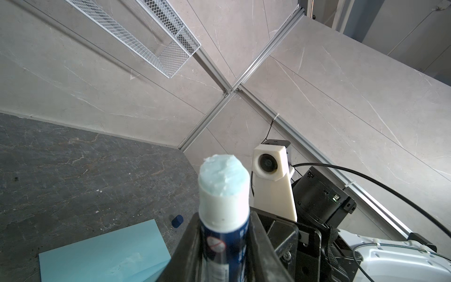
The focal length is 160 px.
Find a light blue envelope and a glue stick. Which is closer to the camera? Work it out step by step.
Light blue envelope: at (127, 255), depth ≈ 32.7 cm
Glue stick: at (224, 178), depth ≈ 6.7 cm
Comparison: 6.7 < 32.7
Closer to the camera: glue stick
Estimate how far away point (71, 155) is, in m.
0.390
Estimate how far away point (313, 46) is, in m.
0.760
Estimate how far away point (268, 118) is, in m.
0.779
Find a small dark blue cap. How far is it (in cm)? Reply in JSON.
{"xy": [177, 220], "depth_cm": 46.5}
